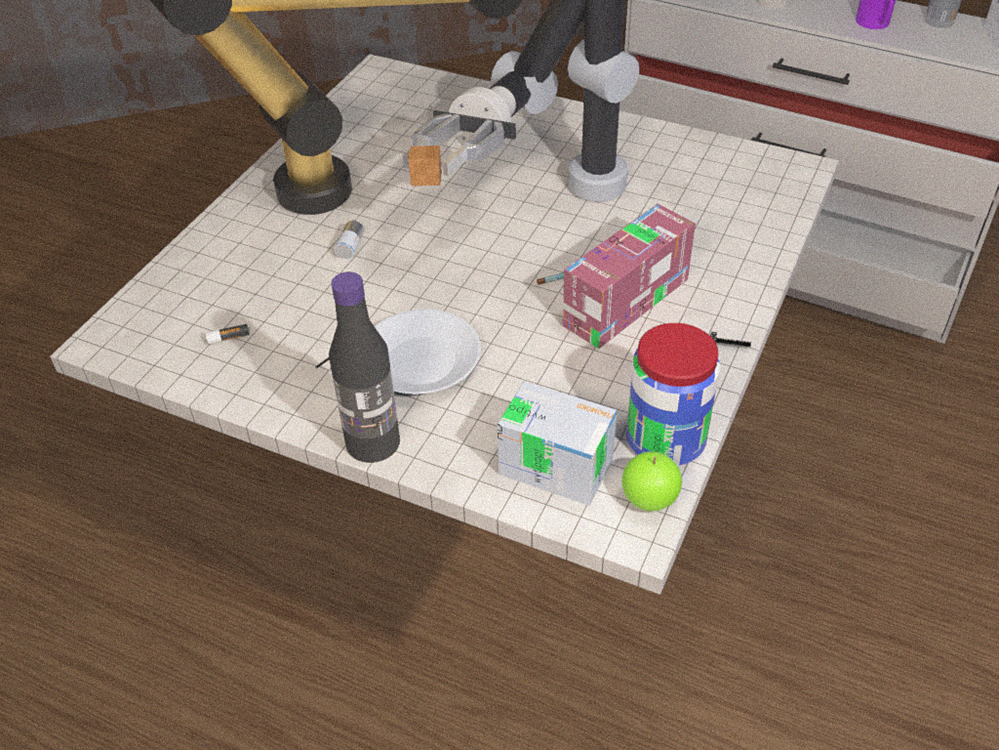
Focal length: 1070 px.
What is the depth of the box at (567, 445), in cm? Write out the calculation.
Physical span ≈ 13.0 cm
Edge pixels: (498, 422), (612, 460)
Span in pixels = sqrt((612 - 498)^2 + (460 - 422)^2) = 120 px
Depth = focal length * physical span / span in pixels = 1070 * 13.0 / 120 = 115.9 cm
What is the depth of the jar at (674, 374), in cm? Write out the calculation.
Physical span ≈ 13.6 cm
Edge pixels: (661, 452), (683, 323)
Span in pixels = sqrt((683 - 661)^2 + (452 - 323)^2) = 131 px
Depth = focal length * physical span / span in pixels = 1070 * 13.6 / 131 = 111.1 cm
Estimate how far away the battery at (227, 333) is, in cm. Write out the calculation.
Physical span ≈ 5.0 cm
Edge pixels: (207, 338), (249, 329)
Span in pixels = sqrt((249 - 207)^2 + (338 - 329)^2) = 43 px
Depth = focal length * physical span / span in pixels = 1070 * 5.0 / 43 = 124.4 cm
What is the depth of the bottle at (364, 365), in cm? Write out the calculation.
Physical span ≈ 5.8 cm
Edge pixels: (331, 371), (389, 362)
Span in pixels = sqrt((389 - 331)^2 + (371 - 362)^2) = 59 px
Depth = focal length * physical span / span in pixels = 1070 * 5.8 / 59 = 105.2 cm
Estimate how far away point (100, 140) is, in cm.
329.8
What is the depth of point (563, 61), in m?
3.565
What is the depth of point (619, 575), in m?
1.077
